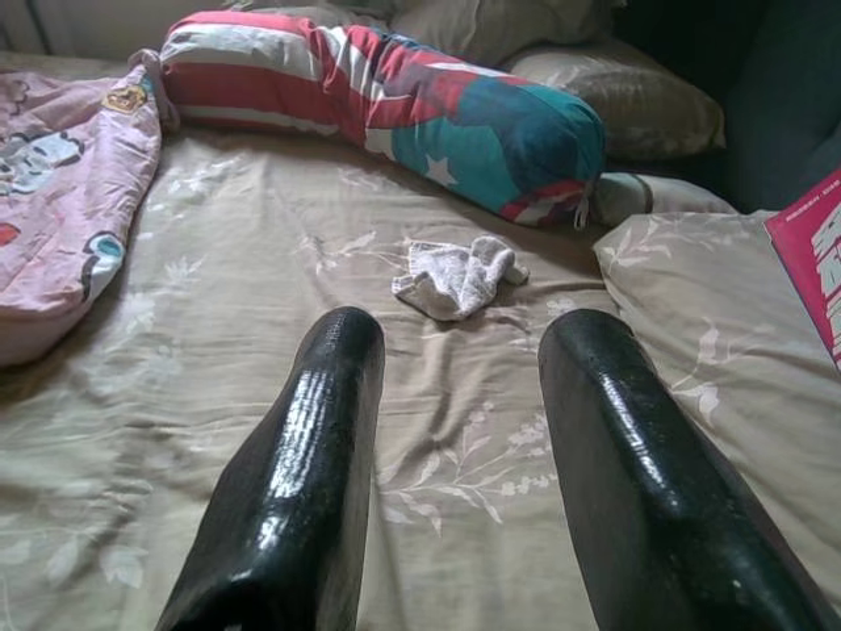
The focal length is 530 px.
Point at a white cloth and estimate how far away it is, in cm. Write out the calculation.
Position in the image: (455, 276)
Opposite edges: (391, 286), (529, 273)
Size in the image = √((529 - 391)² + (286 - 273)²) = 139 px
Actual size ≈ 19.6 cm
Depth = focal length × actual size / size in the image = 530 × 19.6 / 139 = 74.7 cm
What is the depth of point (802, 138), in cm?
82.9
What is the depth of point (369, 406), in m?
0.08
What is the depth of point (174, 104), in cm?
95.4
